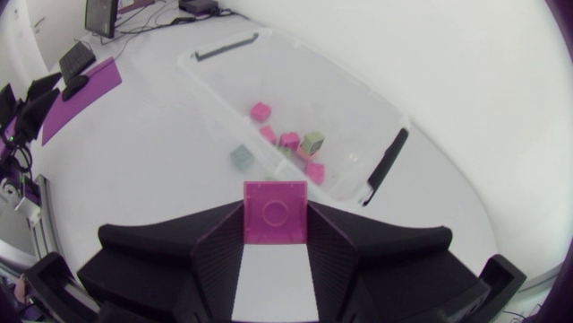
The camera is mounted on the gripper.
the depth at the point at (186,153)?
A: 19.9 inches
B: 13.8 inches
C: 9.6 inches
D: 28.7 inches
B
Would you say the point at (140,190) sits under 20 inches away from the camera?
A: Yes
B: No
A
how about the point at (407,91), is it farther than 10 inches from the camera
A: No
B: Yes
B
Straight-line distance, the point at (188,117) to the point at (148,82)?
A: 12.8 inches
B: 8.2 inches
B
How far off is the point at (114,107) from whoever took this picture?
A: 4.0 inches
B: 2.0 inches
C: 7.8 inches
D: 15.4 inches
D
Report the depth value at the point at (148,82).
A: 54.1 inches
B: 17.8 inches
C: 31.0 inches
B
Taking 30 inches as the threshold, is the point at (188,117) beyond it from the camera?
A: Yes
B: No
B
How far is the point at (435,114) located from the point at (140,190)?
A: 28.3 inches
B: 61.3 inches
A
